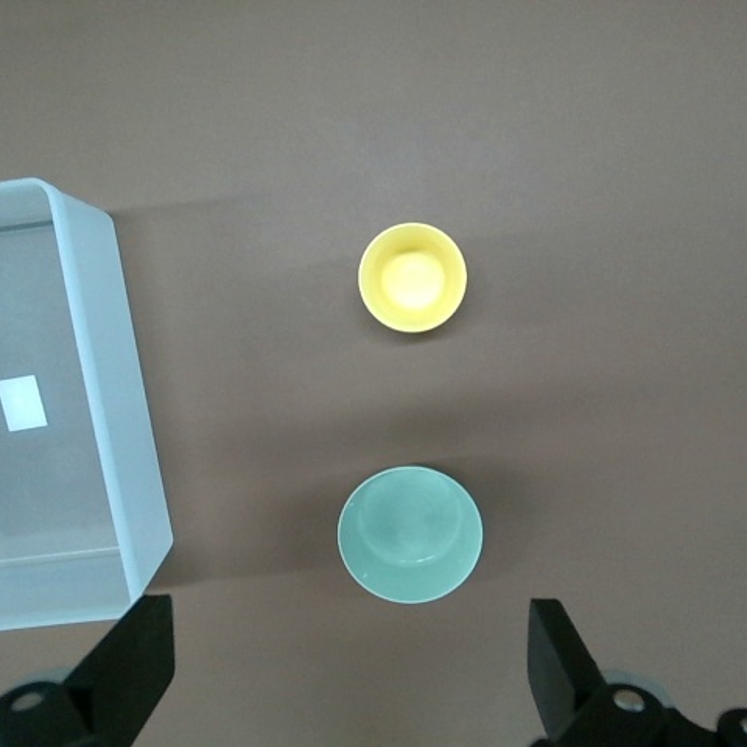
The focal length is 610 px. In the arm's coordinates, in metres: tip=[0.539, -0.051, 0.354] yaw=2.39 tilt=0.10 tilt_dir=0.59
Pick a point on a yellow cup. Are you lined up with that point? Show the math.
Yellow cup: pixel (413, 276)
Spot straight below the gripper: (389, 375)
Error right in the picture ≈ 0.022 m
Error up in the picture ≈ 0.085 m
Picture right, in the arm's axes = (cos(yaw), sin(yaw)) = (cos(2.39), sin(2.39)) = (-0.731, 0.683)
Picture up, in the arm's axes = (-sin(yaw), cos(yaw)) = (-0.683, -0.731)
Move = error right · picture right + error up · picture up = 0.022 · (-0.731, 0.683) + 0.085 · (-0.683, -0.731) = (-0.074, -0.047) m
Goal = tip + move = (0.539, -0.051) + (-0.074, -0.047) = (0.465, -0.098) m
Length of the move = √((-0.074)² + (-0.047)²) = 0.088 m
Lined up (within 0.02 m)? 0.088 ≥ 0.02, so no
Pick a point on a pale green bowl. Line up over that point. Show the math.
Pale green bowl: pixel (410, 533)
Spot straight below the gripper: (389, 375)
Error right in the picture ≈ 0.016 m
Error up in the picture ≈ -0.146 m
Picture right, in the arm's axes = (cos(yaw), sin(yaw)) = (cos(2.39), sin(2.39)) = (-0.731, 0.683)
Picture up, in the arm's axes = (-sin(yaw), cos(yaw)) = (-0.683, -0.731)
Move = error right · picture right + error up · picture up = 0.016 · (-0.731, 0.683) + (-0.146) · (-0.683, -0.731) = (0.088, 0.118) m
Goal = tip + move = (0.539, -0.051) + (0.088, 0.118) = (0.627, 0.067) m
Length of the move = √(0.088² + 0.118²) = 0.147 m
Lined up already (within 0.02 m)? 0.147 ≥ 0.02, so no
